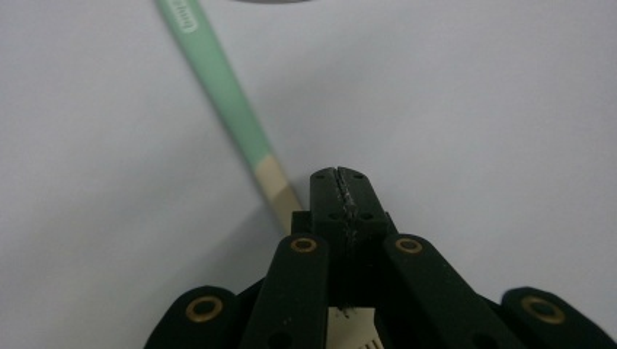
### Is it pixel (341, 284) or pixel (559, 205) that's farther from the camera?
Pixel (559, 205).

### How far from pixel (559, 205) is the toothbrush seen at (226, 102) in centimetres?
13.7 centimetres.

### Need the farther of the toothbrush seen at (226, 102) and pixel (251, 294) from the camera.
The toothbrush seen at (226, 102).

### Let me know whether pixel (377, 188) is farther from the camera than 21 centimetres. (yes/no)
No.

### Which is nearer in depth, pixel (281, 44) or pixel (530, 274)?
Pixel (530, 274).

